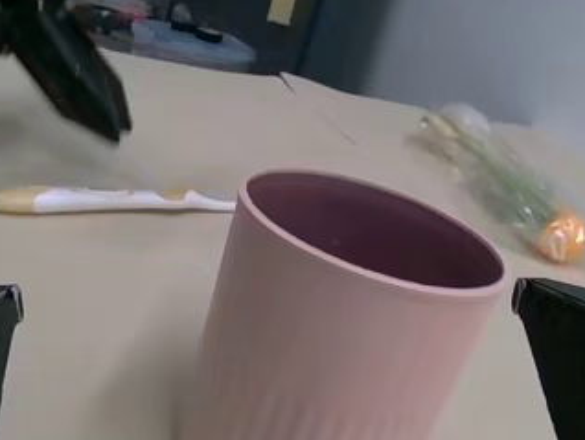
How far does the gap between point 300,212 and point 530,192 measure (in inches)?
13.80

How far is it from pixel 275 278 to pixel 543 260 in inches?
14.23

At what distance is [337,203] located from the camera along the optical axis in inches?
9.46

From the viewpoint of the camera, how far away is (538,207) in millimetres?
525

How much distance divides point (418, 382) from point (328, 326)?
2.9 centimetres

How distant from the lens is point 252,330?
196 millimetres

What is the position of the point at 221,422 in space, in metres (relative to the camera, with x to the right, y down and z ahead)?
(-0.021, 0.059, 0.209)

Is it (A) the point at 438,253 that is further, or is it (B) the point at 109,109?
(B) the point at 109,109

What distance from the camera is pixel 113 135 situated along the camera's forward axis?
0.361 metres

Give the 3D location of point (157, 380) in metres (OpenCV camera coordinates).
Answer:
(-0.051, 0.060, 0.266)

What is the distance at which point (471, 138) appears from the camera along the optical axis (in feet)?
2.142

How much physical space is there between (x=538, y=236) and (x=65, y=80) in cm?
33.2

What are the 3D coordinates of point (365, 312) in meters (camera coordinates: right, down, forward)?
(0.017, 0.023, 0.179)

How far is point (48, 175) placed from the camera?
400 millimetres

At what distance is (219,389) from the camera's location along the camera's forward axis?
0.209m

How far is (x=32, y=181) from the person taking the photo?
38.8cm

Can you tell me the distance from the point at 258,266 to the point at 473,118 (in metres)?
0.521

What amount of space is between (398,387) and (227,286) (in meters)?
0.055

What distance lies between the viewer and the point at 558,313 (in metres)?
0.095
